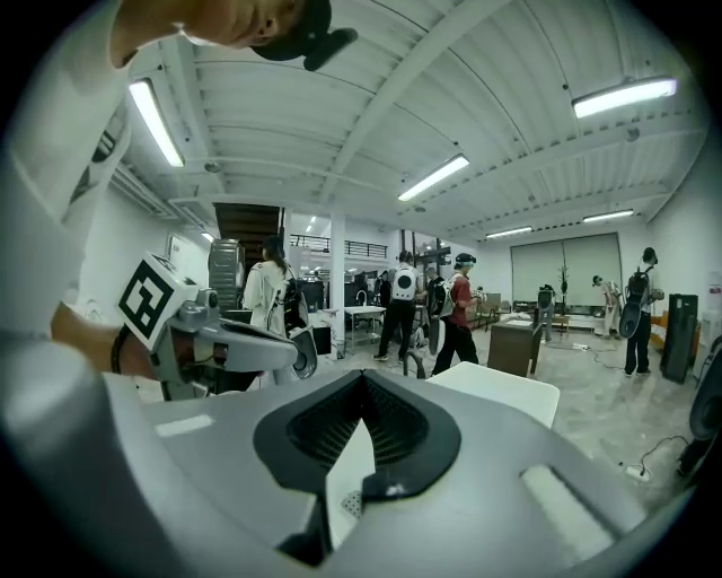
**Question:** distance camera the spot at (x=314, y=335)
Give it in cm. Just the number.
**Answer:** 232.3

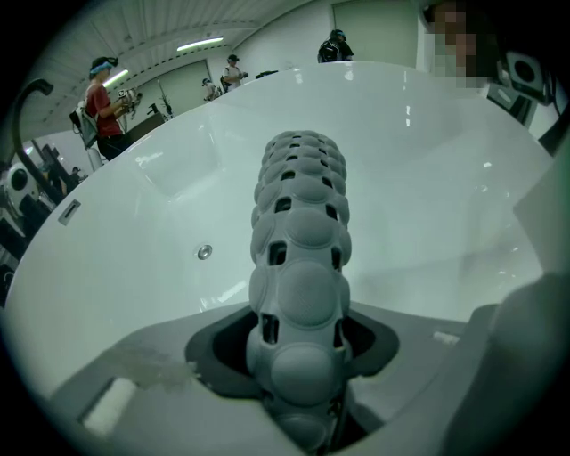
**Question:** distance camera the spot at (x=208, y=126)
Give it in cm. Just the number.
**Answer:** 61.6

